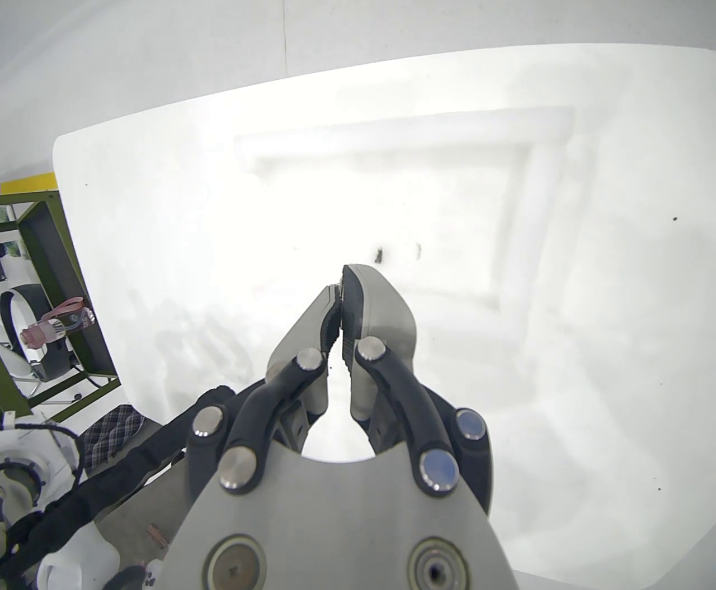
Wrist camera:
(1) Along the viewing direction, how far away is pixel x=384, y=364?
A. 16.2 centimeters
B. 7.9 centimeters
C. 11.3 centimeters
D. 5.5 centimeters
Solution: B.
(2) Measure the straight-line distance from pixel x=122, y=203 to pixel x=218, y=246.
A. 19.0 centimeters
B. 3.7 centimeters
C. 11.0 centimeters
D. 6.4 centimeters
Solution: A.
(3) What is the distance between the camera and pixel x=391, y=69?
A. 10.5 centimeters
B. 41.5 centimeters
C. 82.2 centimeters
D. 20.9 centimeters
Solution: D.
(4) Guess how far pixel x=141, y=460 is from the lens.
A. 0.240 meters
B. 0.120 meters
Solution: A.
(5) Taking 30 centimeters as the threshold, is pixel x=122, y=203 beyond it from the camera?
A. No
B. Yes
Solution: B.
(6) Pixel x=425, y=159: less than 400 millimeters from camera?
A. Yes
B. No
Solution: A.
